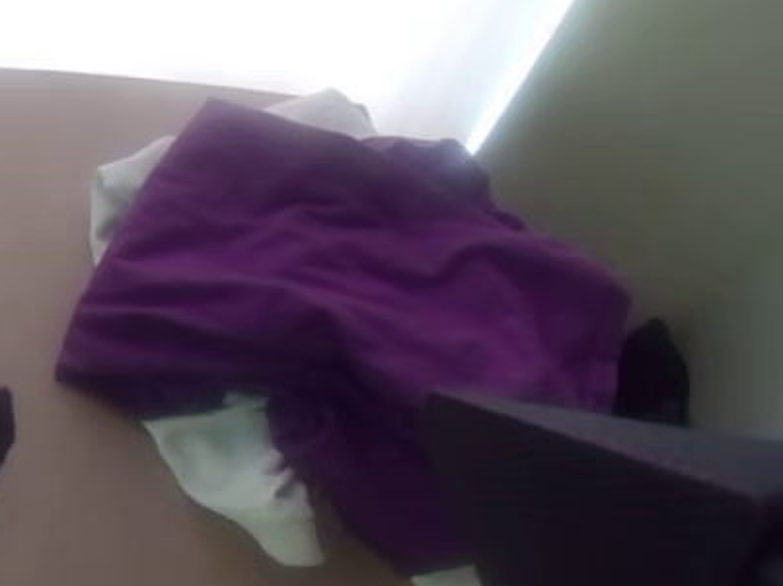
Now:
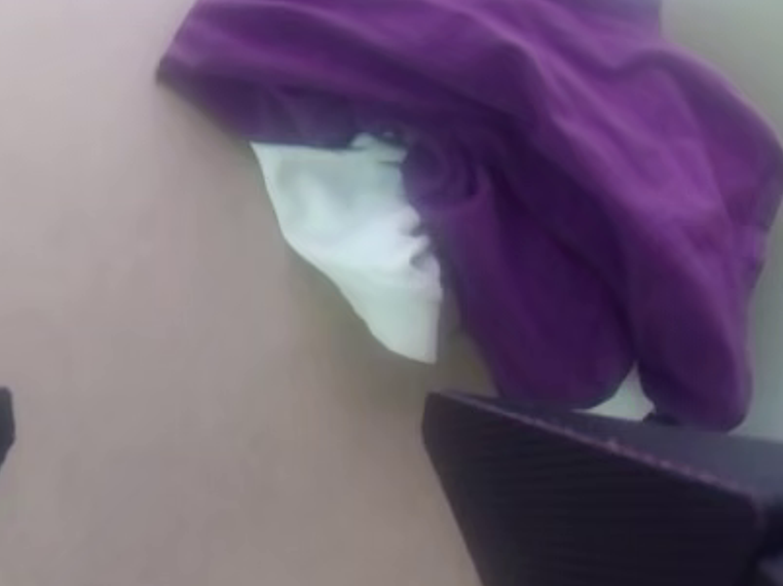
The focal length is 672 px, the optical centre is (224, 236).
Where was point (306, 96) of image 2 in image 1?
[172, 378]
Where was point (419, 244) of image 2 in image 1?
[284, 478]
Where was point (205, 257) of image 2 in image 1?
[122, 520]
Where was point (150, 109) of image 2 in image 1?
[55, 407]
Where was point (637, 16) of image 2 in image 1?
[459, 209]
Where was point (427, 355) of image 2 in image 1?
[312, 560]
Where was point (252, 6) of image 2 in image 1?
[115, 313]
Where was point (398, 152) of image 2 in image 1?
[262, 400]
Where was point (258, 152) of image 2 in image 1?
[148, 427]
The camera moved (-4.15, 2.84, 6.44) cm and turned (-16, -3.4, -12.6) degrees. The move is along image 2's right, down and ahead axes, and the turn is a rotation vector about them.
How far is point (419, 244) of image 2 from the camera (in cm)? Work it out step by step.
In image 1: (284, 478)
Lens distortion: too large to triangulate
Depth by eye: about 23.1 cm
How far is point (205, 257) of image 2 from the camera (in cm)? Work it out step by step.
In image 1: (122, 520)
Lens distortion: too large to triangulate
Depth by eye: about 25.4 cm
